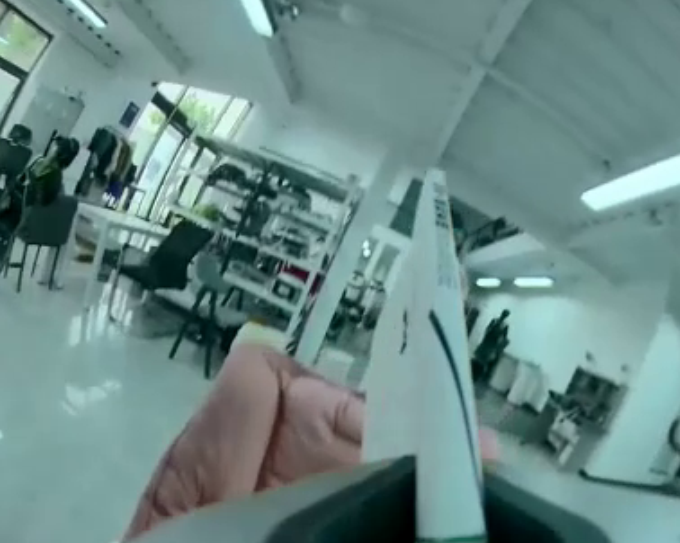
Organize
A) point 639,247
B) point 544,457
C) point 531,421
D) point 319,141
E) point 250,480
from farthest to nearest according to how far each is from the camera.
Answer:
point 319,141 > point 531,421 > point 544,457 > point 639,247 > point 250,480

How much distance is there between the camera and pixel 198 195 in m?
3.193

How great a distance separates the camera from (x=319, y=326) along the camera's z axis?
298.5 centimetres

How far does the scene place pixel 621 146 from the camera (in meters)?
1.342

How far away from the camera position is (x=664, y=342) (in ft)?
5.619

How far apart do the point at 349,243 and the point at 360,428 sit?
2635 mm

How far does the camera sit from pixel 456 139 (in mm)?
2679

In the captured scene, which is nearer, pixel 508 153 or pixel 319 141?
pixel 508 153

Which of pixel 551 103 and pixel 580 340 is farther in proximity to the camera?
pixel 580 340

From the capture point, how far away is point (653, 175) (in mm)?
980

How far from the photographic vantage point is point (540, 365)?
337.0 centimetres

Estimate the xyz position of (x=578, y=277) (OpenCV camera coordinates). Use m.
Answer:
(3.745, -0.058, 3.293)

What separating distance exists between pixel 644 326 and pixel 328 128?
15.138 ft

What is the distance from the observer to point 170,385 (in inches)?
68.08

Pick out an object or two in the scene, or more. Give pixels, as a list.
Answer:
- book (429,337)

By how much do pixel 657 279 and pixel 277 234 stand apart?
457.1 centimetres

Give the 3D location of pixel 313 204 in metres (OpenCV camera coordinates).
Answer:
(-0.292, -0.732, 3.066)

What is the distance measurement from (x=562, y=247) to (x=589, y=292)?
3.713ft
